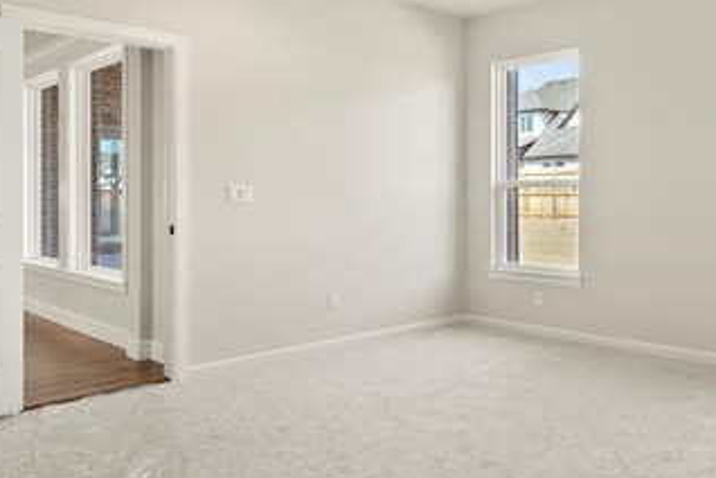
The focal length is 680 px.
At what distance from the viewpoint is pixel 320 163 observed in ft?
17.0

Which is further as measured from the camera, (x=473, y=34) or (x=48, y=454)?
(x=473, y=34)

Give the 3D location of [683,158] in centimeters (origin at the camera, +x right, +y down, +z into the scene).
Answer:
(232, -57, 456)

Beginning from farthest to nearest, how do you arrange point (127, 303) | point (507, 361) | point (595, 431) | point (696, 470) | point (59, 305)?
point (59, 305) > point (127, 303) > point (507, 361) > point (595, 431) > point (696, 470)

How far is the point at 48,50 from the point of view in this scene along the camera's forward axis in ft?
22.0

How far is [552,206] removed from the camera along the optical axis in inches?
218

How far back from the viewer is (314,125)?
514 centimetres

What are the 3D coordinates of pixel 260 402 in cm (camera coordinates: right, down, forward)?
(-52, 90, 400)

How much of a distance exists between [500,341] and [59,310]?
4.03 meters

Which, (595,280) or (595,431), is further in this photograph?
(595,280)

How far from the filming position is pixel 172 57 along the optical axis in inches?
176

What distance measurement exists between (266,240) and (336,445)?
198 cm

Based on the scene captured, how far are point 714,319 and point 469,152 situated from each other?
2.59 metres

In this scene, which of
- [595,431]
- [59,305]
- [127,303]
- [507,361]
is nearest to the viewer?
[595,431]

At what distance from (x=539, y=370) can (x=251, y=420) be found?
1894 mm

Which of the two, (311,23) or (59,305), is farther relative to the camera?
(59,305)

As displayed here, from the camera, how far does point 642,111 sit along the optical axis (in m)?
4.78

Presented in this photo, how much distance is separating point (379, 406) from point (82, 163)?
407cm

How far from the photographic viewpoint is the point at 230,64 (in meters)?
4.70

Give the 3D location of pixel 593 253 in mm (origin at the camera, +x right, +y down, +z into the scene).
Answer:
(1850, 113, 5162)

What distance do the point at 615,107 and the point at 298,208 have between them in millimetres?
2511

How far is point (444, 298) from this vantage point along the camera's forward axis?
608 centimetres

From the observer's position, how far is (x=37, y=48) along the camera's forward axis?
22.5 feet
